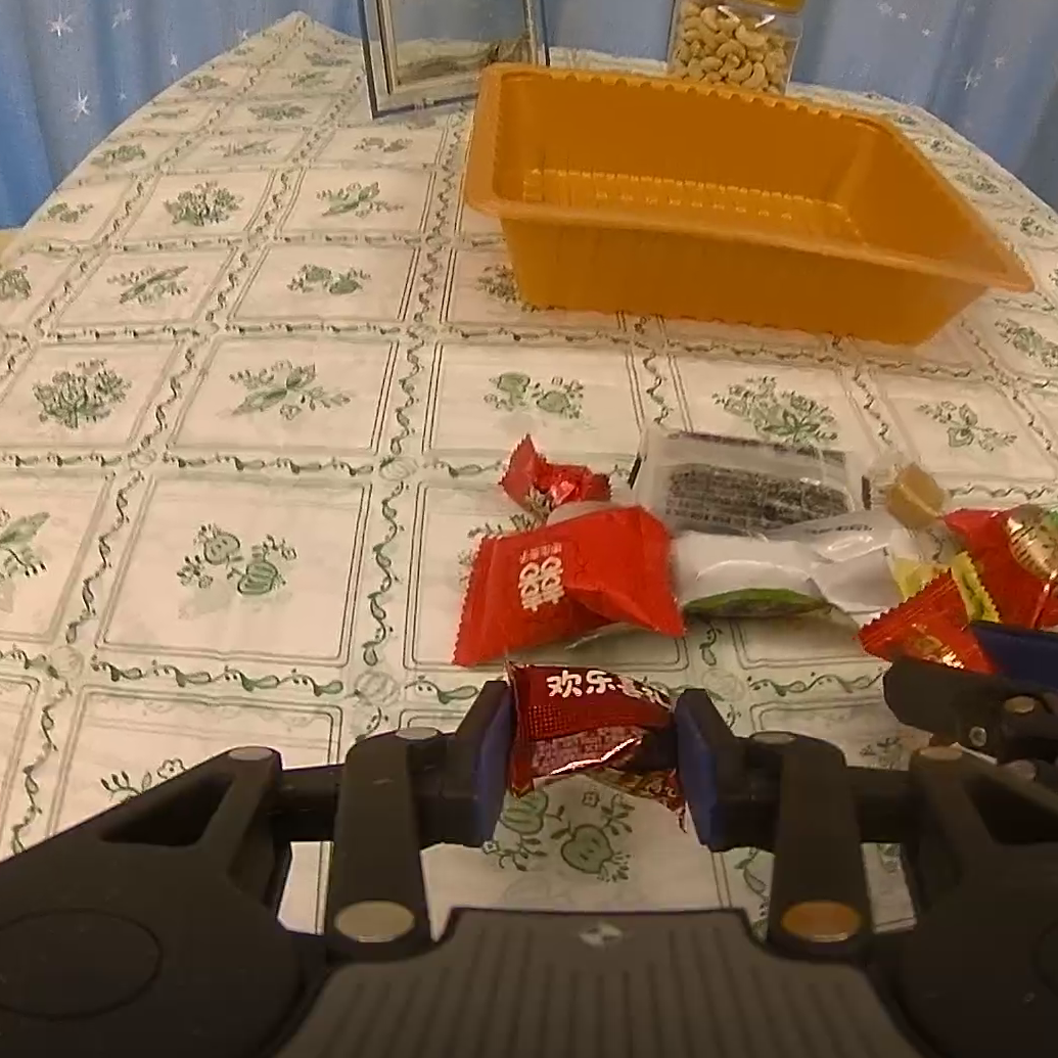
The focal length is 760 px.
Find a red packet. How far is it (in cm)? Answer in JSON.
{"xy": [581, 575], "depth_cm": 20.0}
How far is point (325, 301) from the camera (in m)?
0.327
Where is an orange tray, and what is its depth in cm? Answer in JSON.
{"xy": [632, 191], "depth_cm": 43.8}
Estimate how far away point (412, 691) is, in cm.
20.6
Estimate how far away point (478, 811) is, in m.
0.098
